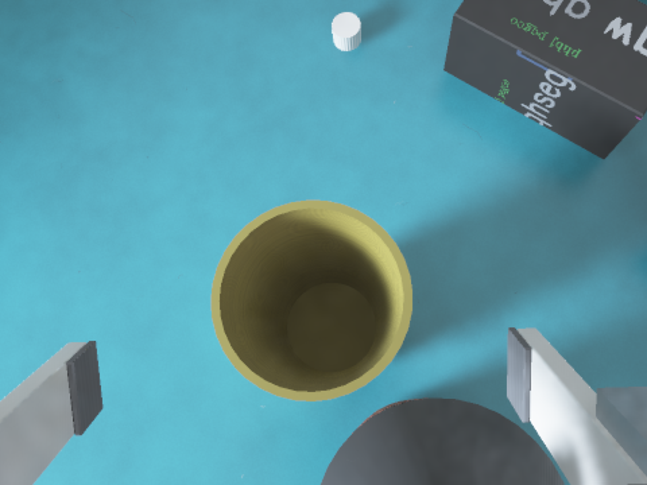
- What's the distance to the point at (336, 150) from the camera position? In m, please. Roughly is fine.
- 0.33 m
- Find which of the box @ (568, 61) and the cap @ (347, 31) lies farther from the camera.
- the cap
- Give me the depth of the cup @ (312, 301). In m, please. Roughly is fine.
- 0.31 m
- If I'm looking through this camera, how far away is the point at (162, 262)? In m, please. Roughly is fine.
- 0.33 m
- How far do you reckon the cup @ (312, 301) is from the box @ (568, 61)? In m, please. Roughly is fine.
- 0.15 m
